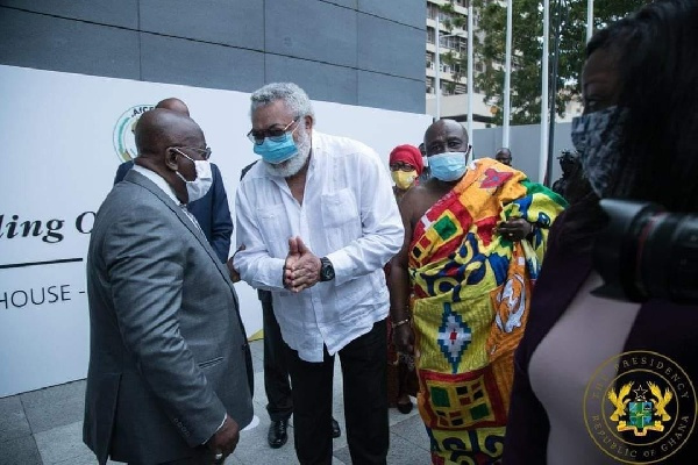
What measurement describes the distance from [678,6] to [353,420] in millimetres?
1969

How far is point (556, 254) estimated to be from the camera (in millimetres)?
1109

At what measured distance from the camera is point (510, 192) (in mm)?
2326

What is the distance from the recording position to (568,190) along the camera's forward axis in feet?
4.08

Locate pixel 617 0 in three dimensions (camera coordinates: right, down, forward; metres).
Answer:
(7.71, -6.67, 14.51)

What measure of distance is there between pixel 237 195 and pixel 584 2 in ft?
54.9

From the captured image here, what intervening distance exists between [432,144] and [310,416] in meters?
1.47

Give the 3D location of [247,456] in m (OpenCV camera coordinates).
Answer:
(-0.58, 1.28, 2.88)

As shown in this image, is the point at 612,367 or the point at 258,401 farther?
the point at 258,401

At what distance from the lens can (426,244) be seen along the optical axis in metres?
2.33

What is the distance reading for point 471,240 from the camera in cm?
224

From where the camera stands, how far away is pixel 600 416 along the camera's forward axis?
2.81 feet

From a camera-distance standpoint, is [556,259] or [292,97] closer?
[556,259]

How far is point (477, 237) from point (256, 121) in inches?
43.2

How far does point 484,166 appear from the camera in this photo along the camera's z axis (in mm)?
2461

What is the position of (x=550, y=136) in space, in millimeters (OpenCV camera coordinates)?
(4161, -1979, 10406)

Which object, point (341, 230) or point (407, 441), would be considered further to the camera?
point (407, 441)

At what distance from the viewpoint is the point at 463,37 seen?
124ft

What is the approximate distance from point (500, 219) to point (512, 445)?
130cm

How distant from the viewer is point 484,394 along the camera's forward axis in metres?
2.22

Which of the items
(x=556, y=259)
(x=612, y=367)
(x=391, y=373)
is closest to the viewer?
(x=612, y=367)

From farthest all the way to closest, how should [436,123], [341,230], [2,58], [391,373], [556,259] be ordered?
[2,58] > [391,373] > [436,123] > [341,230] > [556,259]

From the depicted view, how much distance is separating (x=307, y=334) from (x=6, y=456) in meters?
2.07
